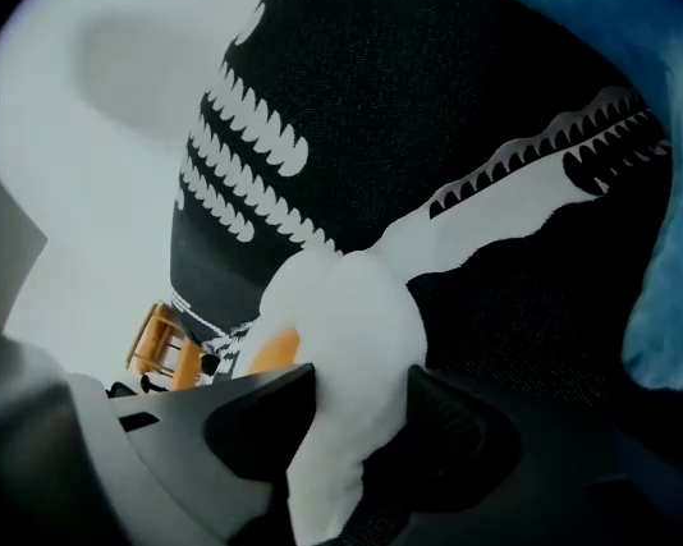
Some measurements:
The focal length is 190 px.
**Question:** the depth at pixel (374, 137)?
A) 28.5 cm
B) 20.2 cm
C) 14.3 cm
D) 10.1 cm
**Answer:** C

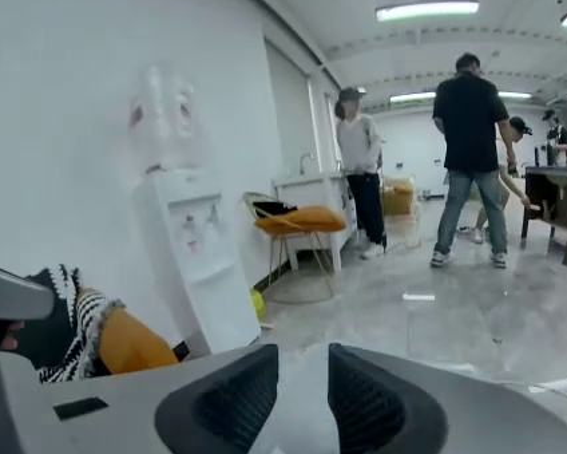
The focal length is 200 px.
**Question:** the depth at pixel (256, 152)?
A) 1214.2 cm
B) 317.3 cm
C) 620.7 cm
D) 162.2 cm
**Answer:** D

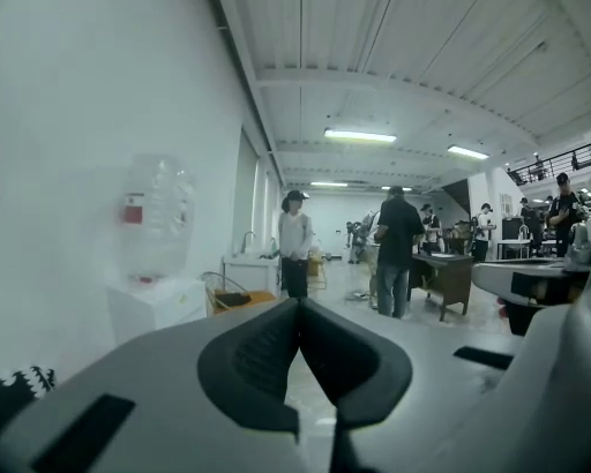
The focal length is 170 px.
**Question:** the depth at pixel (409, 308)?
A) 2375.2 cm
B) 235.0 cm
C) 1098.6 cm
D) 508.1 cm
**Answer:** B

